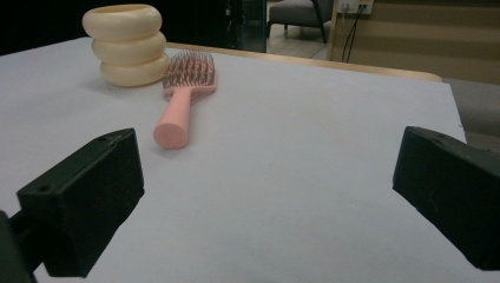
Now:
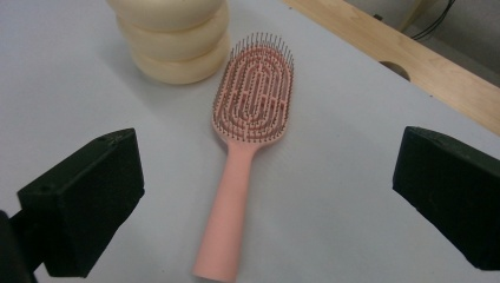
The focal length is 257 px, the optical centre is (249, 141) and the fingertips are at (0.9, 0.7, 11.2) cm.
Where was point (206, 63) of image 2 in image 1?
[154, 67]
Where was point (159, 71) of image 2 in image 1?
[123, 76]
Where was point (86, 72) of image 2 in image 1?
[68, 93]
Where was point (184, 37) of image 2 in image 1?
[138, 44]
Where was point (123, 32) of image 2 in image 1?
[96, 53]
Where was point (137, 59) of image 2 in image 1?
[107, 73]
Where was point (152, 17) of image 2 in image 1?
[117, 28]
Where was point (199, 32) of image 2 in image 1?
[148, 41]
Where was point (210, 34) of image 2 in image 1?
[155, 43]
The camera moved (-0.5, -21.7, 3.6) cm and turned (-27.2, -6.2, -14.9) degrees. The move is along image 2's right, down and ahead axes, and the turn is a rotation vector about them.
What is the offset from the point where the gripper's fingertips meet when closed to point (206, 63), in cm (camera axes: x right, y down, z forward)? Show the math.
Same point in image 1: (154, 67)
Lens distortion: small
Corrected for the turn = (154, 67) rotated by (27.2, 6.2, 14.9) degrees = (206, -122)
Disparity in y = -122 - 63 = -185 px
Pixels from centre = -122 - 141 = -263 px
Depth = (focal length · move down - pixels from centre · move ahead) / disparity = (257 · (-21.7) - (-263) · 3.6) / (-185) = (-5576.9 - (-946.8)) / (-185) = -4630.1 / (-185) = 25.0 cm
Right of the camera = (x - centre x) · depth / focal length = (206 - 249) · 25.0 / 257 = -4.2 cm
Down from the camera = (y - centre y) · depth / focal length = (63 - 141) · 25.0 / 257 = -7.6 cm
Offset = (right, down, depth) - fingertips = (-4.2, -7.6, 25.0) - (0.9, 0.7, 11.2) = (-5.1, -8.3, 13.8) cm
Would the fingertips close on that exact spot? no
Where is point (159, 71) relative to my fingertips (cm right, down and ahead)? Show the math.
Same point in image 1: (123, 76)
Lens distortion: small
Corrected for the turn = (123, 76) rotated by (27.2, 6.2, 14.9) degrees = (167, -116)
Disparity in y = -116 - 71 = -187 px
Pixels from centre = -116 - 141 = -257 px
Depth = (focal length · move down - pixels from centre · move ahead) / disparity = (257 · (-21.7) - (-257) · 3.6) / (-187) = (-5576.9 - (-925.2)) / (-187) = -4651.7 / (-187) = 24.9 cm
Right of the camera = (x - centre x) · depth / focal length = (159 - 249) · 24.9 / 257 = -8.7 cm
Down from the camera = (y - centre y) · depth / focal length = (71 - 141) · 24.9 / 257 = -6.8 cm
Offset = (right, down, depth) - fingertips = (-8.7, -6.8, 24.9) - (0.9, 0.7, 11.2) = (-9.6, -7.5, 13.7) cm
Would the fingertips close on that exact spot? no
